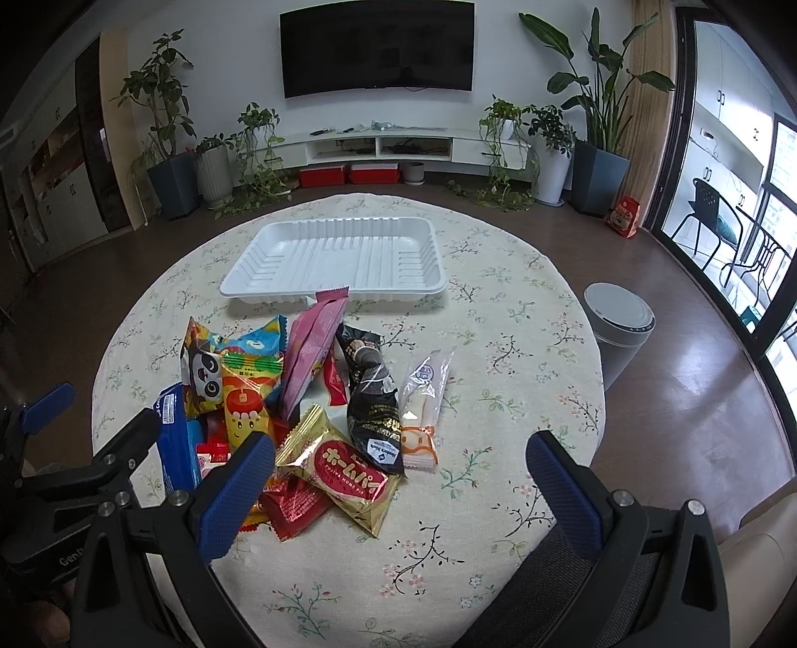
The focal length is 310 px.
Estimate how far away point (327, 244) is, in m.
0.46
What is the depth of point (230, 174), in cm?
183.4
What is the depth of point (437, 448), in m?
0.24
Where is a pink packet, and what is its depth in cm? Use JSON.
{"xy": [314, 349], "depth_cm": 23.0}
